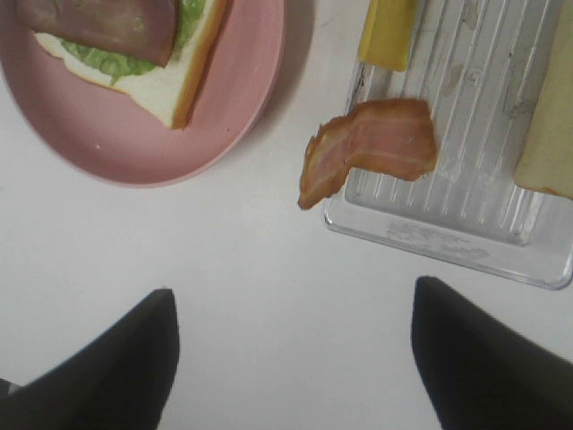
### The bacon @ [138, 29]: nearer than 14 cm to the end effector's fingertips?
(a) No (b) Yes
(a)

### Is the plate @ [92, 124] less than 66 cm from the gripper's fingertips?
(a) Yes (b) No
(a)

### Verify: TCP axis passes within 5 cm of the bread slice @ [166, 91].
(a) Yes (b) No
(b)

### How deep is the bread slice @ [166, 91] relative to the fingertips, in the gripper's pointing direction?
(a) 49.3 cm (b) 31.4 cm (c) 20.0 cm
(c)

